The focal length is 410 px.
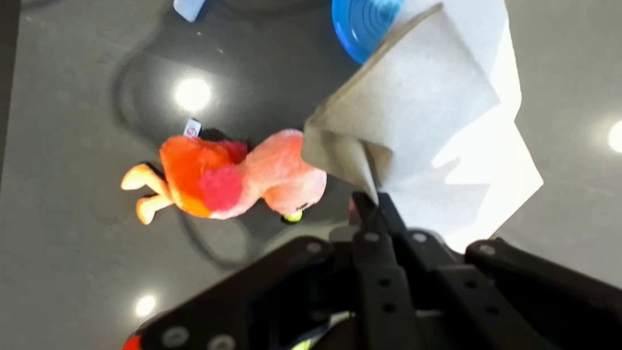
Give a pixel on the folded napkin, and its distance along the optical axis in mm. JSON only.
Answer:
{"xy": [406, 99], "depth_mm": 146}

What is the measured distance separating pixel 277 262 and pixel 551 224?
18.14 inches

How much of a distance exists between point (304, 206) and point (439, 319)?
1.121 ft

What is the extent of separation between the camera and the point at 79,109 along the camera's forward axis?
0.481m

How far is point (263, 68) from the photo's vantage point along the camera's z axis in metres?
0.457

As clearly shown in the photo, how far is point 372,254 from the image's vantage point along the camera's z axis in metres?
0.118

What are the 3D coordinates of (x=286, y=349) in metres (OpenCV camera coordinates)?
(-0.007, 0.047, 0.112)

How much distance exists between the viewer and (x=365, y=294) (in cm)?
9.3

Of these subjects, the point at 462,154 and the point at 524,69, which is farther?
the point at 524,69

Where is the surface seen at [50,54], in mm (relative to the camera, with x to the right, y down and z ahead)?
(-300, -139, 469)

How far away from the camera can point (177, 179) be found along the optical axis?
0.416 metres

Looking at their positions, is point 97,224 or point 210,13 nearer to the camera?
point 210,13

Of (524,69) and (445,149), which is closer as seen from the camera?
(445,149)

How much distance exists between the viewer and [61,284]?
1.752 feet

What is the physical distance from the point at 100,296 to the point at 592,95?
0.627 metres

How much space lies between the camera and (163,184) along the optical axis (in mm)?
467

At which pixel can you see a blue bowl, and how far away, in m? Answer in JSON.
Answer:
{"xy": [358, 16], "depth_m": 0.431}

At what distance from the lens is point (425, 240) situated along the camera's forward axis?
0.127 meters

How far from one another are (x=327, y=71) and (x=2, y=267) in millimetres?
493
